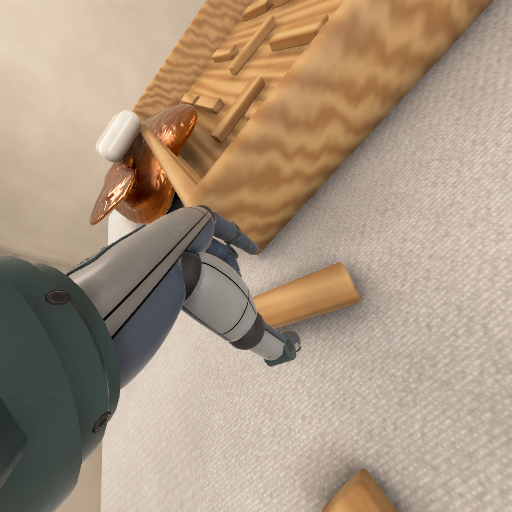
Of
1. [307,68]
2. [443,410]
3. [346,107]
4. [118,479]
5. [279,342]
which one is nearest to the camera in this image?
[279,342]

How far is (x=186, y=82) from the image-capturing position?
823mm

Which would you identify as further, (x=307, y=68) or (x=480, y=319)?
(x=307, y=68)

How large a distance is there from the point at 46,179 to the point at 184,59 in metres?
1.700

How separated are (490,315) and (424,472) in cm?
12.0

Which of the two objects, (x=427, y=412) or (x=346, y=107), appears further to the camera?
(x=346, y=107)

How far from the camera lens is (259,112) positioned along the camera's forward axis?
0.176 m

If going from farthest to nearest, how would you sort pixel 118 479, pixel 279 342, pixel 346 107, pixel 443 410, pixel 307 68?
pixel 118 479 → pixel 346 107 → pixel 307 68 → pixel 443 410 → pixel 279 342

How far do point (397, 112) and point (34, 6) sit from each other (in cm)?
221.2

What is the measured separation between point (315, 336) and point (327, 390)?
0.154ft

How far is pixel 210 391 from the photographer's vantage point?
24.8cm

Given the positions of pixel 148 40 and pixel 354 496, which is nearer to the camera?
pixel 354 496

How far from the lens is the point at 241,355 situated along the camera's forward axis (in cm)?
24.1

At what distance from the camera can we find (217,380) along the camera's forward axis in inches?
9.75

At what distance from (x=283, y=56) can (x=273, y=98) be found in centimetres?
42.9

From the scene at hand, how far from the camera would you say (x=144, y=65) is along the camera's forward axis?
150.0 cm

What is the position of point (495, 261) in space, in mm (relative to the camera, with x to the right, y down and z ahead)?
(186, 4, 148)

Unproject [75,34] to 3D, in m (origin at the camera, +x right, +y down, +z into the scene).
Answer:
(-1.209, -1.484, 1.271)

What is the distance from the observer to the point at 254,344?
0.100 m

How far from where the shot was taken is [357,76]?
194mm

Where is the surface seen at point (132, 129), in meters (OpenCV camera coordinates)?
(-0.309, -0.316, 0.475)

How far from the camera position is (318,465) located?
6.39 inches

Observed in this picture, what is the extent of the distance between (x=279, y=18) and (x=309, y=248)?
74.3 centimetres
